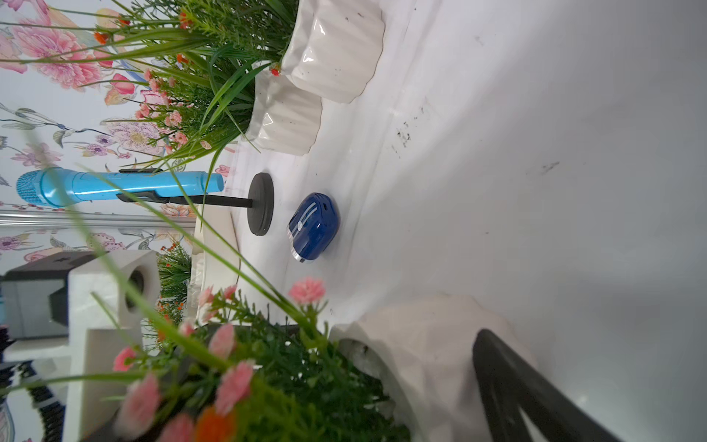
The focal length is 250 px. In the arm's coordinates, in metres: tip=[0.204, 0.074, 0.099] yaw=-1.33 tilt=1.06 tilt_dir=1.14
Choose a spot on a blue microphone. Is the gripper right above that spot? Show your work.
Blue microphone: pixel (84, 188)
Where the gripper would land: (471, 314)
Offset right in the picture ≈ -0.355 m
Offset up in the picture ≈ 0.098 m
Picture right, in the arm's axes = (cos(yaw), sin(yaw)) = (cos(-1.33), sin(-1.33)) = (0.238, -0.971)
Picture up, in the arm's axes = (-sin(yaw), cos(yaw)) = (0.971, 0.238)
Move = offset right × picture right + offset up × picture up = -0.355 × (0.238, -0.971) + 0.098 × (0.971, 0.238) = (0.011, 0.368) m
Target = tip + move = (0.204, 0.074) + (0.011, 0.368) = (0.215, 0.442) m
Distance to move = √(0.011² + 0.368²) = 0.368 m
Lined up (within 0.02 m)? 0.368 ≥ 0.02, so no
